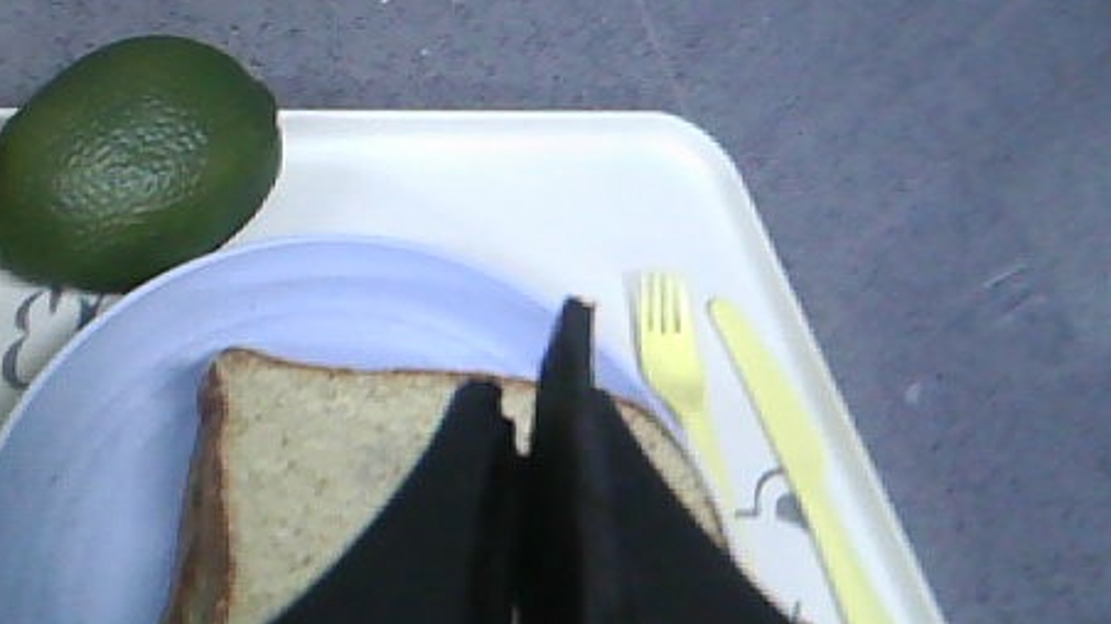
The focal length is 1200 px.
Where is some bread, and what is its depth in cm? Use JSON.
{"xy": [306, 448], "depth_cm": 30.9}
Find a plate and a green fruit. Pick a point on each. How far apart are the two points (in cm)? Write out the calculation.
Plate: at (70, 524), depth ≈ 31.7 cm
Green fruit: at (141, 156), depth ≈ 31.8 cm
Difference in the image plane ≈ 9.8 cm
Depth difference = 31.8 - 31.7 = 0.1 cm
Total distance = √(difference in the image plane² + depth difference²) = √(9.8² + 0.1²) = 9.8 cm
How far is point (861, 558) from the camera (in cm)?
44.3
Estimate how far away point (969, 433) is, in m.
0.52
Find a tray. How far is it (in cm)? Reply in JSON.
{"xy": [561, 202], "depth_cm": 46.1}
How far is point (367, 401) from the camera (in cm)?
32.6
